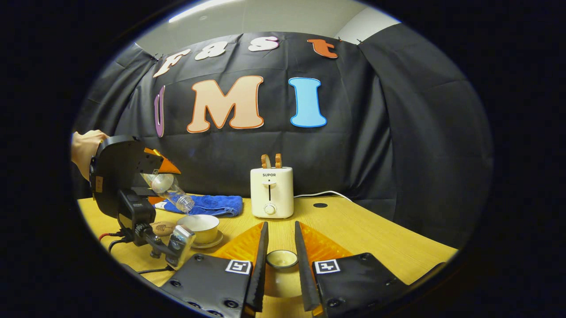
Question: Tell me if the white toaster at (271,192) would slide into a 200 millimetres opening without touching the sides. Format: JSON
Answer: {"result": true}

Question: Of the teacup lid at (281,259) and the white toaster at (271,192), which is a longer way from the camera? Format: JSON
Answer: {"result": "white toaster"}

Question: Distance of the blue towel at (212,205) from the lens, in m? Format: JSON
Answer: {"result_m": 0.412}

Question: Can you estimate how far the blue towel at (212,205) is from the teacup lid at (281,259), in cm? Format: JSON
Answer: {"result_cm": 40.7}

